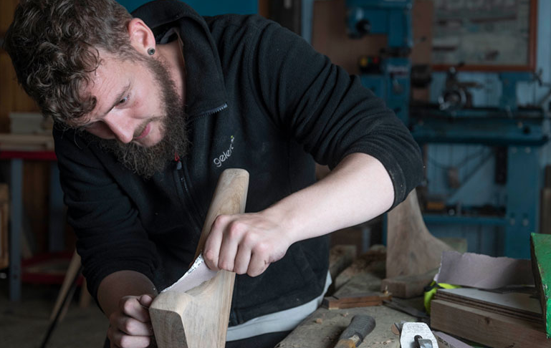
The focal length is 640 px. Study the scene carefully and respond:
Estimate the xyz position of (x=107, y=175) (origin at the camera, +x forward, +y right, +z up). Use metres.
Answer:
(1.65, -0.43, 0.00)

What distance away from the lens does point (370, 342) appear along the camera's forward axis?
4.18ft

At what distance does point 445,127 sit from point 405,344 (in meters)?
3.58

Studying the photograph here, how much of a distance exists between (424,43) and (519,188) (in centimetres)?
143

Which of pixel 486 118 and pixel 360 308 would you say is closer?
pixel 360 308

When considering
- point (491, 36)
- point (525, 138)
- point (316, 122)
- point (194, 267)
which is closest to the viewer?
point (194, 267)

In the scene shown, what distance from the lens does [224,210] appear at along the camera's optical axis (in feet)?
4.04

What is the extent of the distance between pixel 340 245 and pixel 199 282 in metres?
1.17

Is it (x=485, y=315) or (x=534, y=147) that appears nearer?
(x=485, y=315)

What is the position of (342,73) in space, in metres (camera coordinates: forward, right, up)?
(1.45, 0.15, 0.23)

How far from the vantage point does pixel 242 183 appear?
1286 mm

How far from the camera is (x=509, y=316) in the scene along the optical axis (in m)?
1.21

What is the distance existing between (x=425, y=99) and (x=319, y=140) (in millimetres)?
4048

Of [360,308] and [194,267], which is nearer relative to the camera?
[194,267]

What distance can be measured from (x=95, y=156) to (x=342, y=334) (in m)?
0.77

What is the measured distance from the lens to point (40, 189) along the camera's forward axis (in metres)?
5.39

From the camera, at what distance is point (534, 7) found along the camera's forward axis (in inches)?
199

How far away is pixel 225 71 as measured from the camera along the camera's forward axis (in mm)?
1528

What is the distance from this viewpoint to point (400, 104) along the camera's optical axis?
14.8 ft

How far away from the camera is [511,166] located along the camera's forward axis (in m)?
4.50

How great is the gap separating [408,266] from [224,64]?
748mm

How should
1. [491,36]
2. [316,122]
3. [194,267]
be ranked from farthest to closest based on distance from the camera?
1. [491,36]
2. [316,122]
3. [194,267]

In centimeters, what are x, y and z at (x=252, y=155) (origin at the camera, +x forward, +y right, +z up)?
(158, -6, 4)
